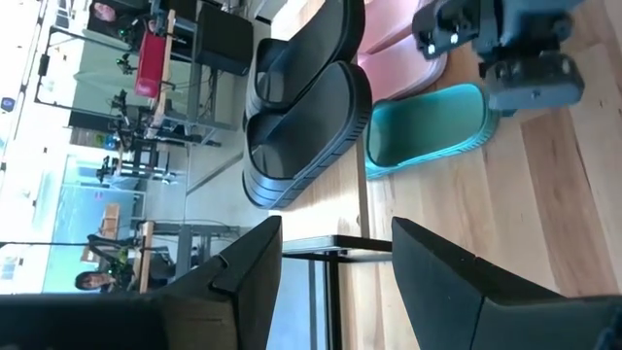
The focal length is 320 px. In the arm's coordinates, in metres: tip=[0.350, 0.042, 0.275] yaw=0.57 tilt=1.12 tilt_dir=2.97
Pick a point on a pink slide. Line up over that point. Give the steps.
Pink slide: pixel (400, 73)
Going straight down, the gripper lands at: (617, 257)
Error right in the image ~ -0.166 m
Error up in the image ~ 0.264 m
Image right, in the arm's axes = (cos(yaw), sin(yaw)) = (cos(0.57), sin(0.57)) = (0.842, 0.540)
Image up, in the arm's axes = (-sin(yaw), cos(yaw)) = (-0.540, 0.842)
Move = error right * image right + error up * image up = -0.166 * (0.842, 0.540) + 0.264 * (-0.540, 0.842) = (-0.282, 0.133) m
New position = tip + move = (0.350, 0.042) + (-0.282, 0.133) = (0.068, 0.175) m
Length of the move = sqrt((-0.282)**2 + 0.133**2) = 0.312 m
Lined up before the move (within 0.02 m)? 0.312 >= 0.02, so no
